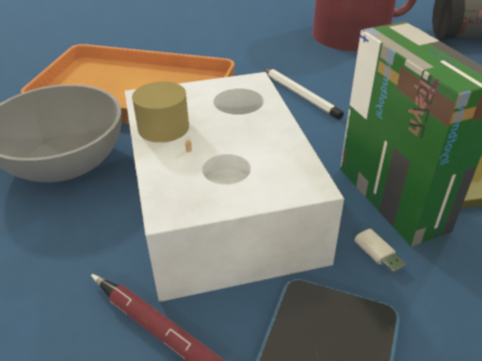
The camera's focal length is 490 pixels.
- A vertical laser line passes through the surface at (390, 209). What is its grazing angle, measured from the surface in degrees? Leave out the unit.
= 0
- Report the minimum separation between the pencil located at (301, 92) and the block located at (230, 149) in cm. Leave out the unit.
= 7
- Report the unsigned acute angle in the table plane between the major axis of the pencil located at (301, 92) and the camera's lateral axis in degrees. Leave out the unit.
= 54
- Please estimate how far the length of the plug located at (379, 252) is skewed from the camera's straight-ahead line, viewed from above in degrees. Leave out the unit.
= 30
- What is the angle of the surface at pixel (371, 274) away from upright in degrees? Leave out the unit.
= 90
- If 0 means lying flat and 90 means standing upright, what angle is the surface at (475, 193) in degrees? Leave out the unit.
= 0
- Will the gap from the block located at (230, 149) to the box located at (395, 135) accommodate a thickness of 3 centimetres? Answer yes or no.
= yes
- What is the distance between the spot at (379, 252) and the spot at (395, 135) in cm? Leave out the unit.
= 8
